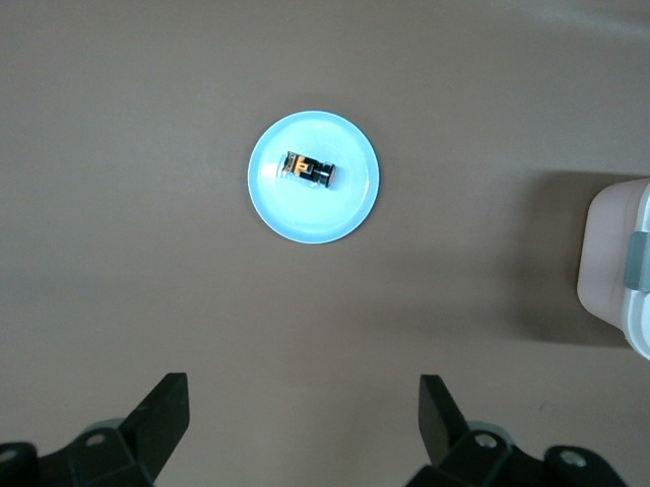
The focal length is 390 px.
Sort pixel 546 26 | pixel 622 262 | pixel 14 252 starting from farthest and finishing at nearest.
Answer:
pixel 14 252
pixel 546 26
pixel 622 262

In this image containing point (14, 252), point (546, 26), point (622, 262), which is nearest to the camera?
point (622, 262)

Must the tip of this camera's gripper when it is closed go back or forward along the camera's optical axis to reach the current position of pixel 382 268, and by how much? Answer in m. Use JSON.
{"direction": "forward", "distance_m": 0.422}

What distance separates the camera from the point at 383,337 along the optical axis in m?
0.597

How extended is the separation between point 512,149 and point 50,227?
2.277ft

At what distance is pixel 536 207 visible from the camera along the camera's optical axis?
570mm

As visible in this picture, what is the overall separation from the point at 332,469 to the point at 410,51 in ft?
2.111

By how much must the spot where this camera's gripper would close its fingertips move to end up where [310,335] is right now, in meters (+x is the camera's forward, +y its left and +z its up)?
(0.435, 0.017, -0.071)

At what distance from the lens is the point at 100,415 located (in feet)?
2.034

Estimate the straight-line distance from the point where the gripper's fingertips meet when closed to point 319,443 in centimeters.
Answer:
51.7

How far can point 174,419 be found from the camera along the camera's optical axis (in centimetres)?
13.8

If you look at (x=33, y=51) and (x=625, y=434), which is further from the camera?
(x=625, y=434)

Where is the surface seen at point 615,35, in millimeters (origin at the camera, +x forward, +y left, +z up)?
(543, -399, 296)

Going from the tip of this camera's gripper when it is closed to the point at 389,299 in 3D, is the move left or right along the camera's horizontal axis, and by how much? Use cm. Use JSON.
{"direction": "right", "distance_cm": 10.2}

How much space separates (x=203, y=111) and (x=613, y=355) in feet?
2.339

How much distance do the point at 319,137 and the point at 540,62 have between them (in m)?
0.329

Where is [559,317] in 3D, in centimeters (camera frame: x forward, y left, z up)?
(58.8, -34.7, -10.4)

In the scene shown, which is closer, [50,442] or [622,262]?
[622,262]

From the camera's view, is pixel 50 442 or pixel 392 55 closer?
pixel 392 55

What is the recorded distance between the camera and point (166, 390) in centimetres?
13.4

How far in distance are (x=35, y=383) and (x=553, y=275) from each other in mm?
816

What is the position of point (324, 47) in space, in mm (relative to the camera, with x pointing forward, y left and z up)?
(554, 5, 284)

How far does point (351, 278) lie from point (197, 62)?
0.384 meters

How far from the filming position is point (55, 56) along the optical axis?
0.563m

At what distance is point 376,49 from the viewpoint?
553 millimetres

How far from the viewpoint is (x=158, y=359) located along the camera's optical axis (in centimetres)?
60.8

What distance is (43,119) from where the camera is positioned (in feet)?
1.878
